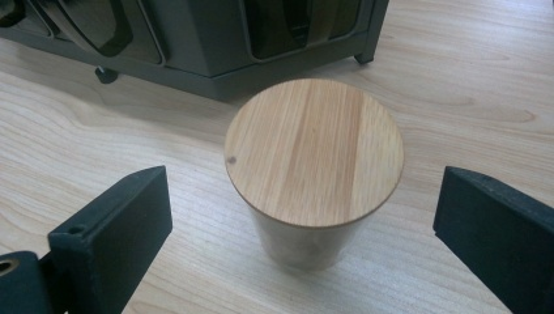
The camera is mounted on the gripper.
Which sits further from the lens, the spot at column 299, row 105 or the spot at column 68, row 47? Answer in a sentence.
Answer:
The spot at column 68, row 47, it's more distant.
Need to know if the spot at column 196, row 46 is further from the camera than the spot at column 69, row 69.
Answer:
no
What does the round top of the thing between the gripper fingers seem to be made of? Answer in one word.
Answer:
Wood
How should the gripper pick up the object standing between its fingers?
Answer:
Grip its sides gently, keeping it upright
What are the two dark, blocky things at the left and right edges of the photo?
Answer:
The gripper's fingers
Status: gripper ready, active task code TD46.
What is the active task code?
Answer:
TD46
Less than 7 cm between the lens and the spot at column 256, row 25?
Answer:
no
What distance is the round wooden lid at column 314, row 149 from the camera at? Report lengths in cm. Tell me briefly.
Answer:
About 10 cm.
